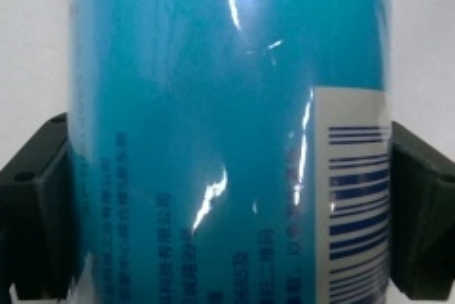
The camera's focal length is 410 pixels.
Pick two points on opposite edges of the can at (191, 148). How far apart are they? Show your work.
Actual span ~ 5.9 cm
Edge pixels: (72, 148), (389, 148)
Apparent span = 389 - 72 = 317 px
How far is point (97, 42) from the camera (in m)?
0.071
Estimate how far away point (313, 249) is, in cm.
6.7
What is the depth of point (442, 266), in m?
0.080
